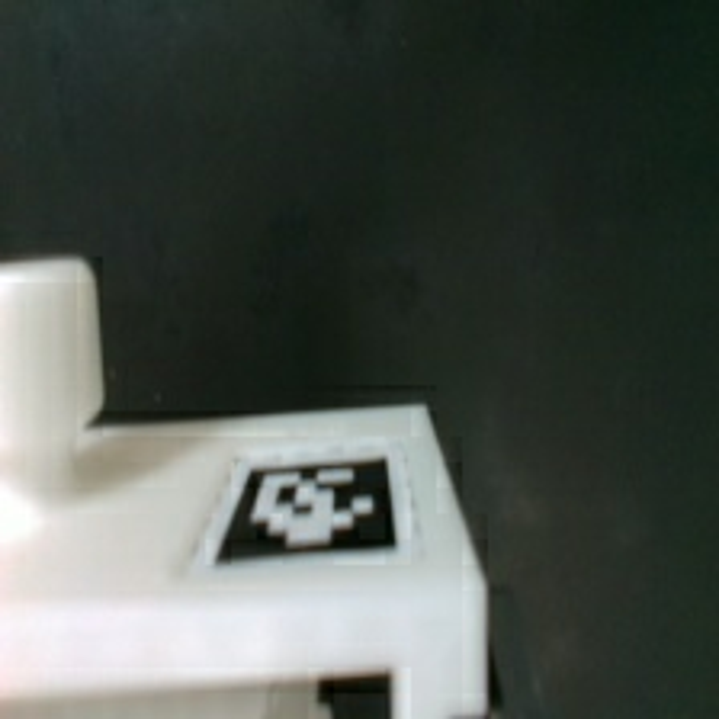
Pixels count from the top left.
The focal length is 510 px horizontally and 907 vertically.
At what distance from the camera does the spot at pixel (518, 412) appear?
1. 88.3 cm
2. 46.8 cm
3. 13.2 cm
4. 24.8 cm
3.

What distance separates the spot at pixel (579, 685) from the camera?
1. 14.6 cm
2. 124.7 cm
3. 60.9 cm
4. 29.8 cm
1.

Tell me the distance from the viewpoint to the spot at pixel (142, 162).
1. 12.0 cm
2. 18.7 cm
1.

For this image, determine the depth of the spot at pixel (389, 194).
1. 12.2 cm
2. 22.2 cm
1.

